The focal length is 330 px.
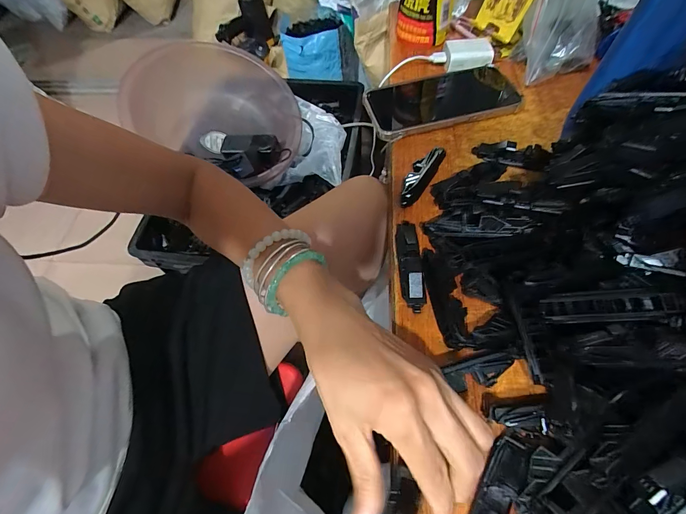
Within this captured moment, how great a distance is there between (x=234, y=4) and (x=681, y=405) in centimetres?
139.7

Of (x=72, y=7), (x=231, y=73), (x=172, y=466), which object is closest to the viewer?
(x=172, y=466)

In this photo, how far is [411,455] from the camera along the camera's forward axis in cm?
16.5

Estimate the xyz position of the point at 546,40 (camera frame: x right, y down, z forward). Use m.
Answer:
(0.224, -0.238, 0.361)

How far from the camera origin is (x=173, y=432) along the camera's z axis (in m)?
0.32

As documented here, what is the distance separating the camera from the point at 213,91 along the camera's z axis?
2.802ft

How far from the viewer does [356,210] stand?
345 mm

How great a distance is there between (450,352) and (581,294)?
3.68 inches

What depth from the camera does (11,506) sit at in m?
0.17

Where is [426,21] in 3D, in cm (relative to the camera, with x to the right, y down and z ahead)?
(10.5, -29.6, 41.3)

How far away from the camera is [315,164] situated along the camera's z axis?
2.485 ft

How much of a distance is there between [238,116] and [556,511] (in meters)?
0.95

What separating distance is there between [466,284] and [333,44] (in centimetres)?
81.9

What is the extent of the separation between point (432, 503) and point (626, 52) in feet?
1.13

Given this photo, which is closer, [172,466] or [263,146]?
[172,466]

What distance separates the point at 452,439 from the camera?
171mm

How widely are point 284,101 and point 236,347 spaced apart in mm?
682

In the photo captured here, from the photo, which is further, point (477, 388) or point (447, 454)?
point (477, 388)

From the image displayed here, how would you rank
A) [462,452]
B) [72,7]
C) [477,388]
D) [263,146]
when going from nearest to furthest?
[462,452], [477,388], [263,146], [72,7]

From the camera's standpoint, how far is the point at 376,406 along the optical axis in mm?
169

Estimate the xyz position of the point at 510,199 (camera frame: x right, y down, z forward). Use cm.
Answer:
(14.0, -4.8, 27.5)

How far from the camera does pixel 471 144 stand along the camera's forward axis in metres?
0.35

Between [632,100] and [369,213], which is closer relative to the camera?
[632,100]
